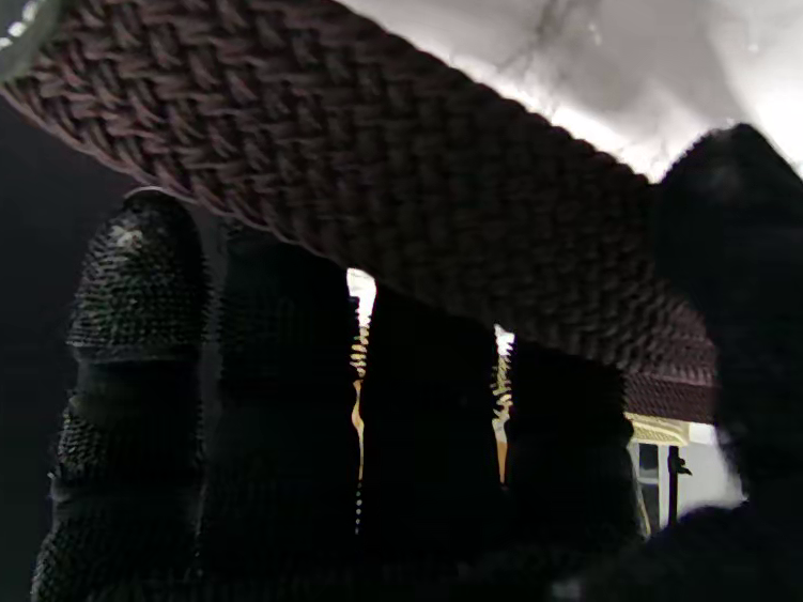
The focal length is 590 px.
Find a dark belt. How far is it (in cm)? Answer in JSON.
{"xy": [188, 65], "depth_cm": 7.5}
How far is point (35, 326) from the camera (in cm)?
16.3
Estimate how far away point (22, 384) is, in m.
0.158
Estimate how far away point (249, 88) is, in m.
0.076
